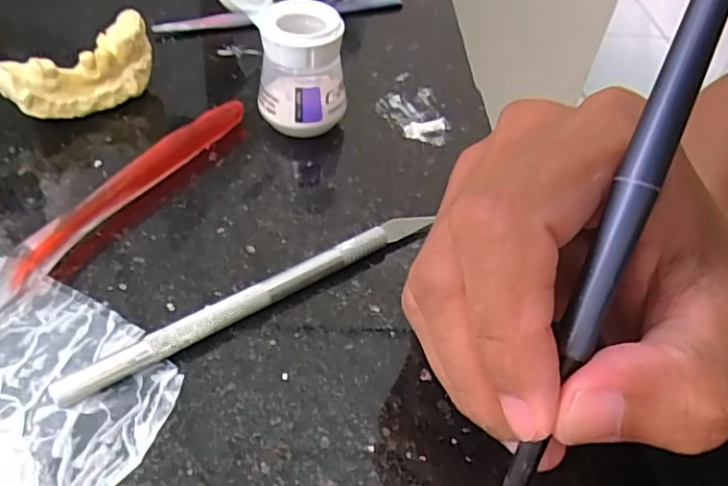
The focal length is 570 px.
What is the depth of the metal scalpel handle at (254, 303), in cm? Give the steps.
Edges: (52, 397), (431, 218)
Actual size ≈ 13.6 cm
Apparent size = √((431 - 52)² + (397 - 218)²) = 419 px
Depth = focal length × actual size / apparent size = 570 × 13.6 / 419 = 18.5 cm
